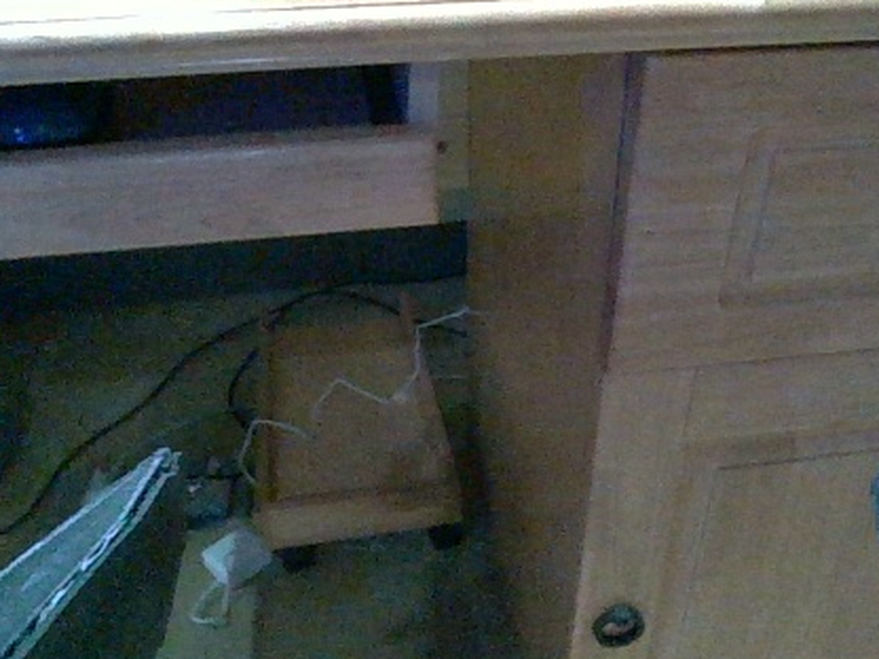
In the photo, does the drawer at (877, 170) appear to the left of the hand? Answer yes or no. No
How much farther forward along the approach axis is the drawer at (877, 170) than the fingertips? 13.8 in more.
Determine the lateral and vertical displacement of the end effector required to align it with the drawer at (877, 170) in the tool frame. It's 8.6 in right and 3.8 in down in the gripper's frame.
